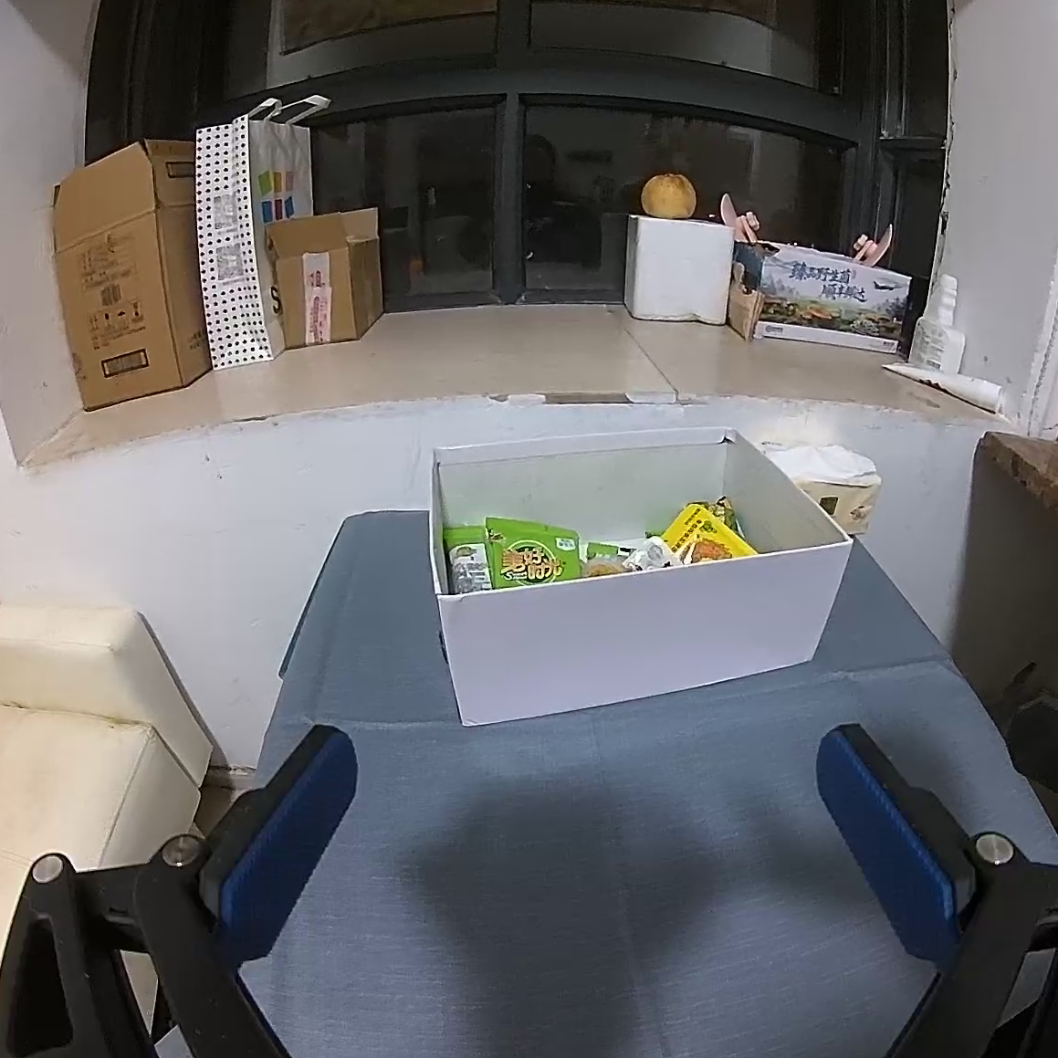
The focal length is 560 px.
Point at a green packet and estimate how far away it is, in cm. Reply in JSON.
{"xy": [533, 556], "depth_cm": 43.9}
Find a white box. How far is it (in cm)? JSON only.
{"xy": [647, 638], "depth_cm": 36.7}
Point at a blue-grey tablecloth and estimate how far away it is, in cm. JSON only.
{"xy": [602, 894], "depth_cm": 28.3}
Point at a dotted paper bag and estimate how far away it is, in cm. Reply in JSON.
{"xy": [236, 246], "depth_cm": 59.5}
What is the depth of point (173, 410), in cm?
56.6
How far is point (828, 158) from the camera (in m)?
0.860
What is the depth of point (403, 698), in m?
0.395
